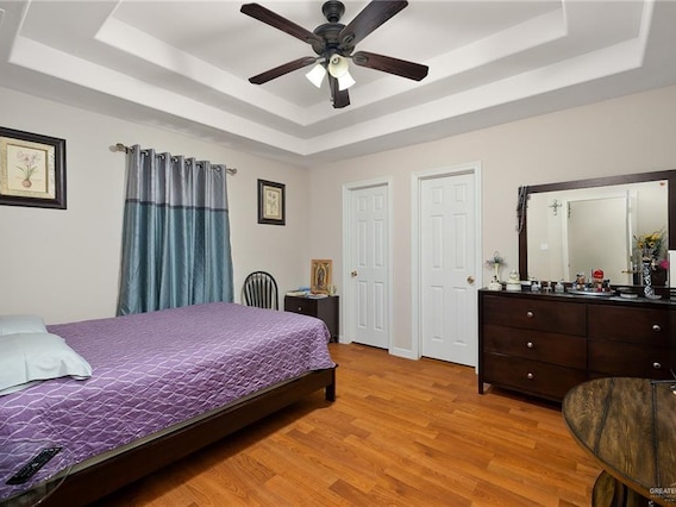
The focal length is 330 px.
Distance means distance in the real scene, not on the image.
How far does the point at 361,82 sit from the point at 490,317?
8.02ft

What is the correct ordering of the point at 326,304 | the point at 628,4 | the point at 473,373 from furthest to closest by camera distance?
the point at 326,304 → the point at 473,373 → the point at 628,4

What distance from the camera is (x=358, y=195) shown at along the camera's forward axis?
4349mm

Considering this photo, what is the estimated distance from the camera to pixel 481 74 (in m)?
2.64

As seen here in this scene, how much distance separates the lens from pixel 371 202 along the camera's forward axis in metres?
4.22

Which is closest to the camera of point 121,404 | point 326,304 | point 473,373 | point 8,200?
point 121,404

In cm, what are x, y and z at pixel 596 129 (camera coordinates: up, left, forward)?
(102, -213, 271)

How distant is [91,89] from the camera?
2429mm

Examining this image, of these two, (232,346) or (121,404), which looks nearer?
(121,404)

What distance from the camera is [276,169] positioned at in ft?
14.4

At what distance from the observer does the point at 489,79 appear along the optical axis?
2.71 meters

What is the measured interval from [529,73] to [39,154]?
3.89 meters

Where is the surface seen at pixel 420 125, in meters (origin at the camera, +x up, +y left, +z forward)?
(1.24, -0.80, 3.19)

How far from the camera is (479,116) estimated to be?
9.75 feet

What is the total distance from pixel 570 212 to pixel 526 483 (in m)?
2.14

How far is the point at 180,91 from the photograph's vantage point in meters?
2.86

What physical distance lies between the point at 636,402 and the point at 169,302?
3416 mm

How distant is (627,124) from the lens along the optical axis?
2589mm

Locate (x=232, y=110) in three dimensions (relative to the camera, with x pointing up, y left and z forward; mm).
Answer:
(1424, 1047, 3255)

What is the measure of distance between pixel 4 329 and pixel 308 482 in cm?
184

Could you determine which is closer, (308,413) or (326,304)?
(308,413)

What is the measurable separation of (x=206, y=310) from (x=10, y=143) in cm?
190

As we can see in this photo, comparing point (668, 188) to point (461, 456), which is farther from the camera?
point (668, 188)
